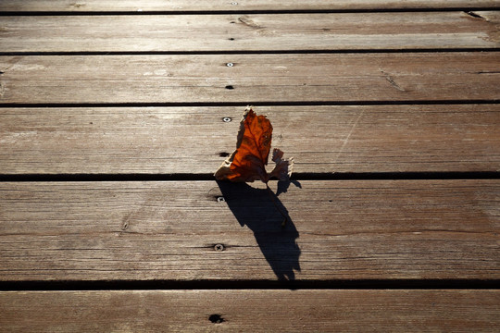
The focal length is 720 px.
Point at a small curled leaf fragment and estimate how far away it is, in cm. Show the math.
Position in the image: (254, 153)
Edge pixels: (250, 181), (258, 116)
Size in pixels = √((258 - 250)² + (181 - 116)²) = 65 px
Actual size ≈ 6.4 cm
Depth = focal length · actual size / size in pixels = 720 · 6.4 / 65 = 70.9 cm
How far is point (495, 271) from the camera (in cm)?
63.3
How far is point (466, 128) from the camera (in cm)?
78.3
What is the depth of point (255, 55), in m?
0.926
